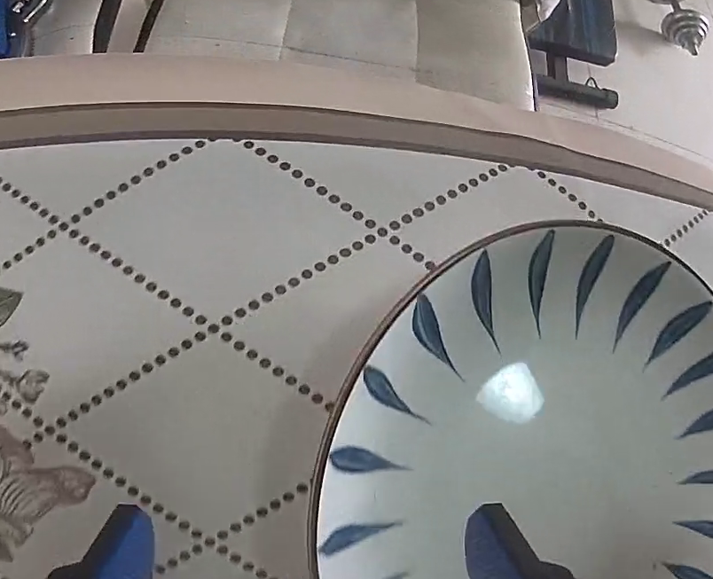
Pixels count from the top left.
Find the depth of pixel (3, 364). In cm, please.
It's 15.0 centimetres away.

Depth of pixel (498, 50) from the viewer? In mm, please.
564 millimetres.

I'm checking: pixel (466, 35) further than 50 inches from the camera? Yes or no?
no

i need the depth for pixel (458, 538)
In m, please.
Close to 0.165 metres.

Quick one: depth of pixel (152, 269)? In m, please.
Roughly 0.165 metres from the viewpoint.

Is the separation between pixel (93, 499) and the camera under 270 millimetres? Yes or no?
yes

